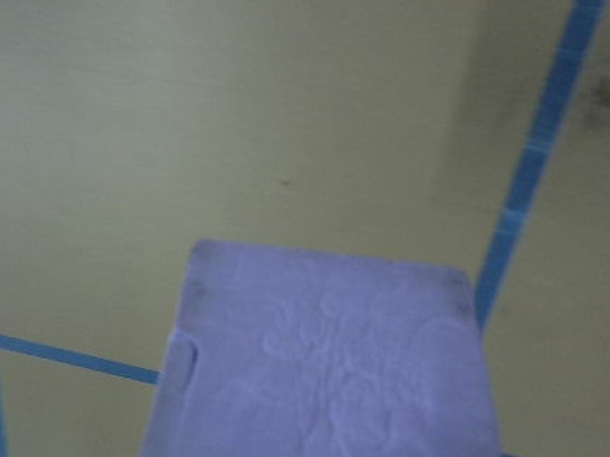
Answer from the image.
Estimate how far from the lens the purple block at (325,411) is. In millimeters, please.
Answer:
I'd estimate 116 mm.
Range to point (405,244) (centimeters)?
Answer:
About 27.8 cm.
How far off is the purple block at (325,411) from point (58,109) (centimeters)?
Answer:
It comes to 20.3 cm.
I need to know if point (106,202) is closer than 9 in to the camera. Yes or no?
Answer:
No.
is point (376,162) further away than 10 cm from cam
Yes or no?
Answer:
Yes.
